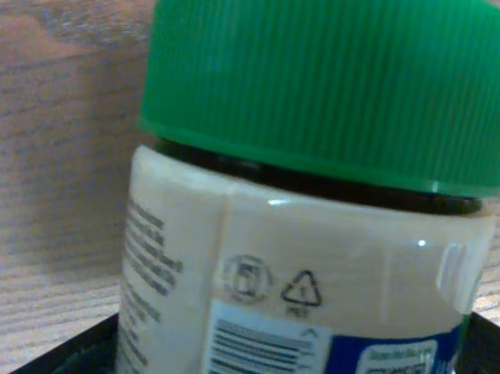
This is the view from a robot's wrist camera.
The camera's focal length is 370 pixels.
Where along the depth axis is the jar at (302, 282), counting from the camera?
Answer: 5.4 cm
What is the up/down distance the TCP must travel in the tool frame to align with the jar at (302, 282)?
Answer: Up 3.8 cm
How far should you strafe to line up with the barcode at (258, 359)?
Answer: Left 0.4 cm
